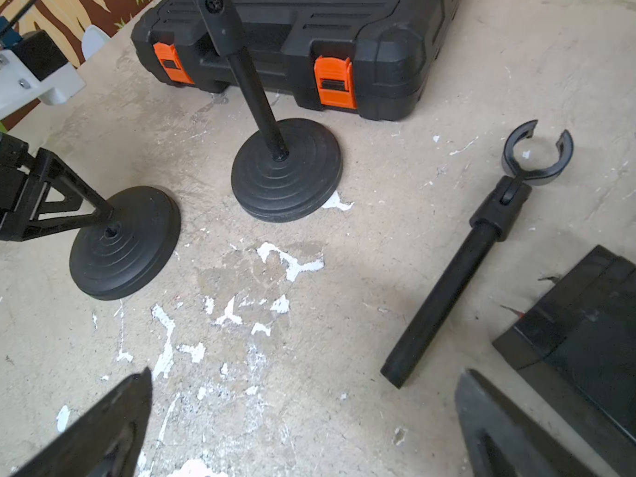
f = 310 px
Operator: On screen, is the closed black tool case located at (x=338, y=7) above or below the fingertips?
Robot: Above.
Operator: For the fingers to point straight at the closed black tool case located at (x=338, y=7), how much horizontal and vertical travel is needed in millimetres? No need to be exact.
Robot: Right 34 mm / up 119 mm.
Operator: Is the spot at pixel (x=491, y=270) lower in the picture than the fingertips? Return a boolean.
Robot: False.
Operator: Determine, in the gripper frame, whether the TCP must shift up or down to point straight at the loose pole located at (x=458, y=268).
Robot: Down.
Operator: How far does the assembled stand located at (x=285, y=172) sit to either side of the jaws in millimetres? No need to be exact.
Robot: Left 15 mm.
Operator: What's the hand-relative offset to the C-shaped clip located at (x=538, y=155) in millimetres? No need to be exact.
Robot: Right 195 mm / up 13 mm / forward 189 mm.
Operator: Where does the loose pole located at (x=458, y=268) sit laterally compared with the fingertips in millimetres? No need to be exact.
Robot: Right 102 mm.
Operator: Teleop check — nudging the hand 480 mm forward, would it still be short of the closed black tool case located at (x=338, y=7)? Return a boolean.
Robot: False
